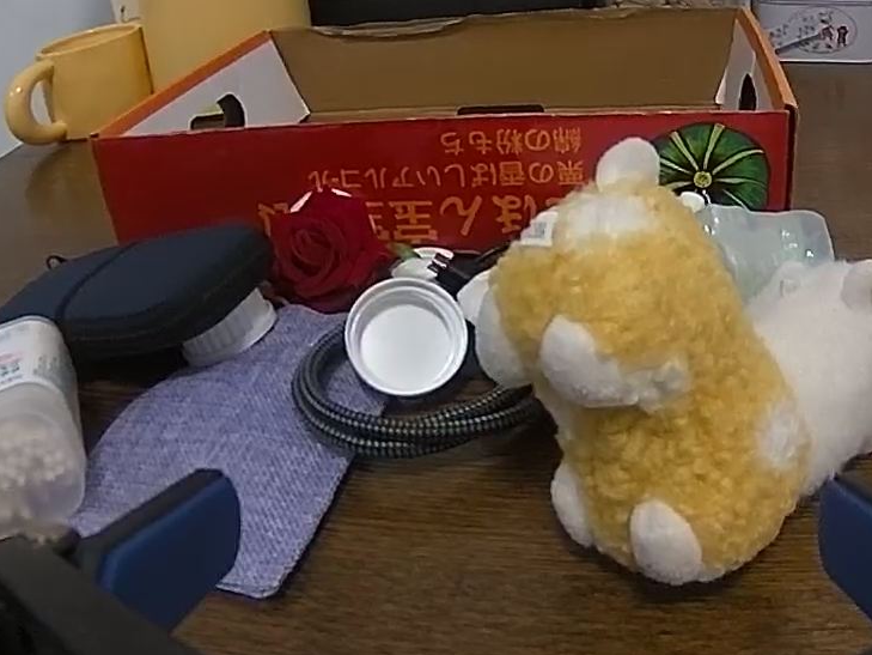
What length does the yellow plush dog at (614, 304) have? 9.8 cm
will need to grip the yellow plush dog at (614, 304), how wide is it 5.2 cm
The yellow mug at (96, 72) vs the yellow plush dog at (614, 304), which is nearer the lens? the yellow plush dog
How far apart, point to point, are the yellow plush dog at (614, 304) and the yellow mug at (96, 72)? 61.3 cm
